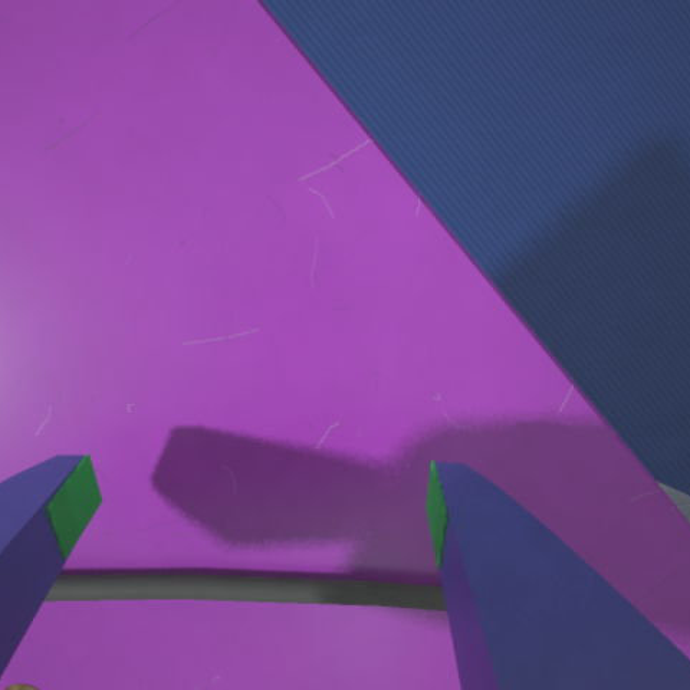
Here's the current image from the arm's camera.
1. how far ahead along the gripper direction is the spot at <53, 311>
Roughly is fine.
approx. 3 centimeters
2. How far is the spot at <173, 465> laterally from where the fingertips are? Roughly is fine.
left by 3 centimeters
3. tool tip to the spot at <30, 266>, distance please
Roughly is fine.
approx. 9 centimeters
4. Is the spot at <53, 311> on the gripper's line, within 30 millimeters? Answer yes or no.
no
